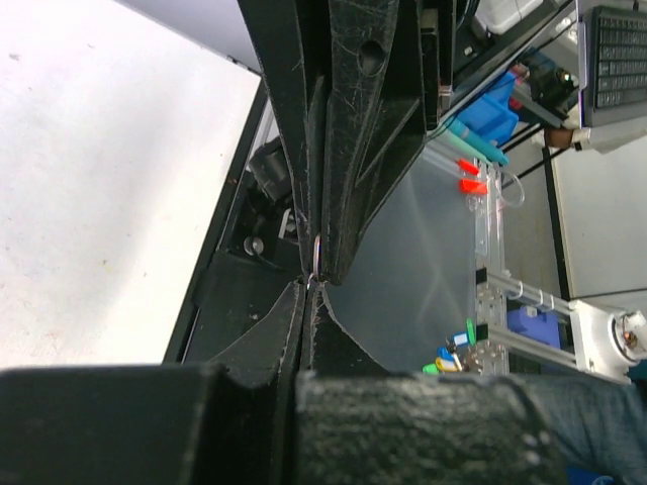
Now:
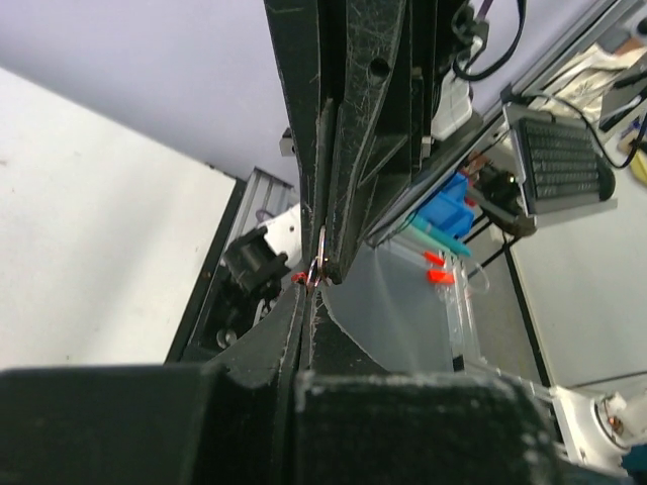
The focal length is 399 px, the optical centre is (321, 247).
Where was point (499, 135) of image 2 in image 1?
[564, 26]
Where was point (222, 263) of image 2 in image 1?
[248, 169]
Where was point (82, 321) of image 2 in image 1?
[114, 227]
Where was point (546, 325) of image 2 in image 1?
[575, 235]
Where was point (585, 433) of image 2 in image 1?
[598, 345]
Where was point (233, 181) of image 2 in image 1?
[257, 78]
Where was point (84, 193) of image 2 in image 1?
[103, 92]
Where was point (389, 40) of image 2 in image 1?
moved
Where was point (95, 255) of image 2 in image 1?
[120, 159]
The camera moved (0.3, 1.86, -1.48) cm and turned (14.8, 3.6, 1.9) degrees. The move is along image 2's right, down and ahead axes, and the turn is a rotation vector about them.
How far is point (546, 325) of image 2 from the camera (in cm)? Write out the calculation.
In image 1: (575, 235)
Lens distortion: small
Without the rotation = (575, 235) rotated by (-14.8, -3.6, -1.9) degrees = (547, 330)
Parallax in y = 330 − 325 = 5 px, too small to triangulate
Depth ≈ 234.8 cm
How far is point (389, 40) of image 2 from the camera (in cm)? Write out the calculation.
In image 1: it moved, so can't triangulate
Depth ≈ 14.2 cm
